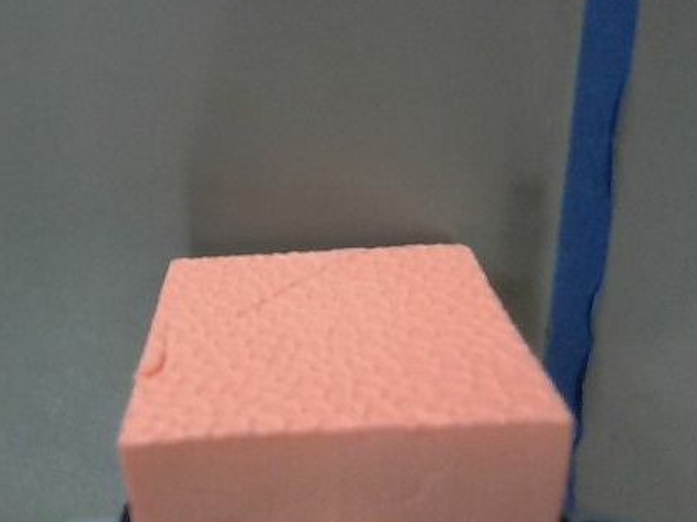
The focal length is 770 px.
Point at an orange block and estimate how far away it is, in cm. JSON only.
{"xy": [348, 423], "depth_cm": 10.1}
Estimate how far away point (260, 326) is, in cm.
12.4
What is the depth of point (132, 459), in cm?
10.1
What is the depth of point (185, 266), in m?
0.146
